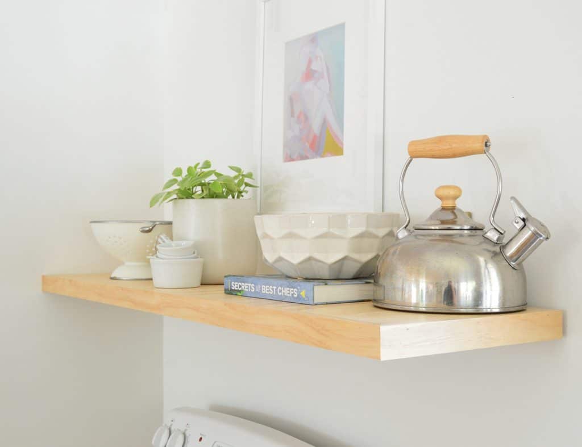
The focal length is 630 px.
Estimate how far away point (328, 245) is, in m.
0.958
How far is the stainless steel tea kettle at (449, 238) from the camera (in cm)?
78.4
